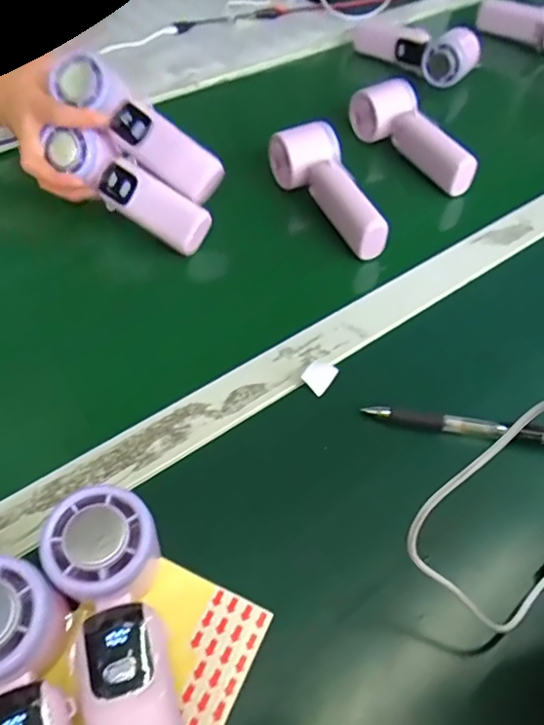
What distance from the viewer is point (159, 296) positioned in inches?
23.97

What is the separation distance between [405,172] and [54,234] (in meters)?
0.39

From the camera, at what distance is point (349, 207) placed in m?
0.51

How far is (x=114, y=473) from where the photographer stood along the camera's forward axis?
373 mm

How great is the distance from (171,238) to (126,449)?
206 millimetres

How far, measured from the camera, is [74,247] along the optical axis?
0.61 m

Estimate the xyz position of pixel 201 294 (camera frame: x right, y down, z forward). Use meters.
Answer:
(-0.074, -0.071, 0.599)

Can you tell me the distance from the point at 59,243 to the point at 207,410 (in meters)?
0.32

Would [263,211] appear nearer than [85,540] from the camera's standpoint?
No

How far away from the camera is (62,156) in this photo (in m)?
0.51

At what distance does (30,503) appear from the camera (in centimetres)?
35.7

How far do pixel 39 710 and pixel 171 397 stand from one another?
0.38m

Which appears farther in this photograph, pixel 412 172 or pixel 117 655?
pixel 412 172

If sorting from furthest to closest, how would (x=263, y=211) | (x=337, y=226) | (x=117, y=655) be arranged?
1. (x=263, y=211)
2. (x=337, y=226)
3. (x=117, y=655)

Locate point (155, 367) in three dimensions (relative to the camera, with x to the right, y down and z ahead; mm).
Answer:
(-127, 6, 619)

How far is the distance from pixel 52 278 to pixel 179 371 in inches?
6.64

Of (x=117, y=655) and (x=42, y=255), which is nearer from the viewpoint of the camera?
(x=117, y=655)

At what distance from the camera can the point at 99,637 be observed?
0.28 m

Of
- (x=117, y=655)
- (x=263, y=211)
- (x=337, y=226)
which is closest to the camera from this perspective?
(x=117, y=655)

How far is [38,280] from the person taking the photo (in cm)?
60.8

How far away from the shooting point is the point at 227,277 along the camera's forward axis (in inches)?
23.20

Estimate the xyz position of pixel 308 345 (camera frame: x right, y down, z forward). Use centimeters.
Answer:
(2.9, -1.3, 44.7)

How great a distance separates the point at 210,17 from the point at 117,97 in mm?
446
